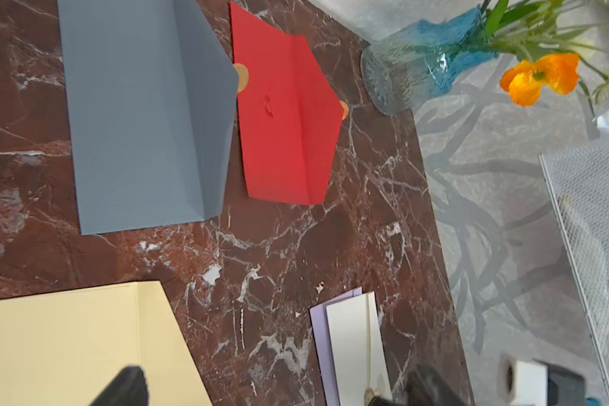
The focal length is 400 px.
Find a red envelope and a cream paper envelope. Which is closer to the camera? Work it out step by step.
Red envelope: pixel (293, 113), depth: about 50.7 cm
Cream paper envelope: pixel (41, 350), depth: about 24.3 cm
Depths: 24.3 < 50.7
Answer: cream paper envelope
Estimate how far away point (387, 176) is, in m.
0.673
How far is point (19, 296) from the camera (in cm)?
24.3
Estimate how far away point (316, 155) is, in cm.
50.3
